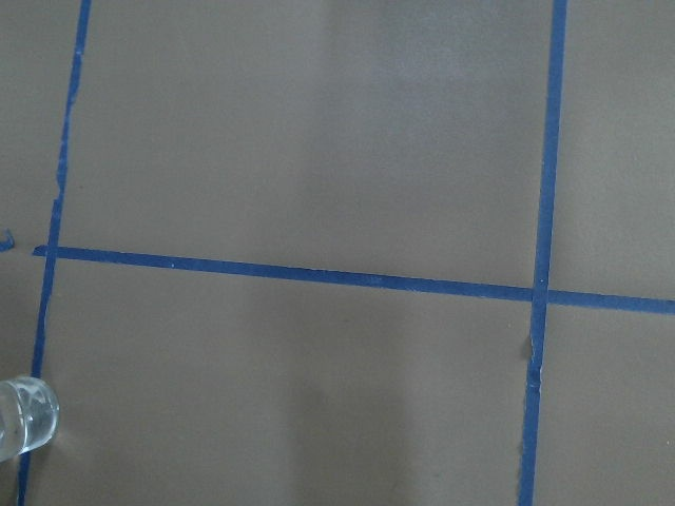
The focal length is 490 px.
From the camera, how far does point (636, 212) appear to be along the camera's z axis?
0.35 meters

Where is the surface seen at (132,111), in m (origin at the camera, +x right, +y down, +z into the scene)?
(-0.177, -0.120, 0.417)

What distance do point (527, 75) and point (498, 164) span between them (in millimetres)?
72

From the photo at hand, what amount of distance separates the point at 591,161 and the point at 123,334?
38.8 centimetres

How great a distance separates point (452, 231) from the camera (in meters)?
0.37

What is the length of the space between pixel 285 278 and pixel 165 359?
11.9 centimetres

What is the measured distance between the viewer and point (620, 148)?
13.89 inches

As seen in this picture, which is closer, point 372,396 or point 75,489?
point 372,396

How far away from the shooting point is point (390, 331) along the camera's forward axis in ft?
1.21

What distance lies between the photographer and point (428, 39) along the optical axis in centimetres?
38.1

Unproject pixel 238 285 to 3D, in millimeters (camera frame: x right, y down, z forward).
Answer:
(-80, 27, 390)

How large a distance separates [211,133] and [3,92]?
0.20 m

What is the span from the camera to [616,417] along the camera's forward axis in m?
0.34

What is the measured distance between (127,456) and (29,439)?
0.07 meters

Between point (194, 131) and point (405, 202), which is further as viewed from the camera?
point (194, 131)

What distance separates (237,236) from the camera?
394mm

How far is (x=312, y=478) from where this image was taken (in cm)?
37.1

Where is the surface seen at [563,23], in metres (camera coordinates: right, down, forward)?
(0.169, -0.171, 0.365)

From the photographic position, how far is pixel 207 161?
1.320 feet

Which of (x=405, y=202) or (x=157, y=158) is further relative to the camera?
(x=157, y=158)

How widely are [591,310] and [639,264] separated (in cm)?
4.7
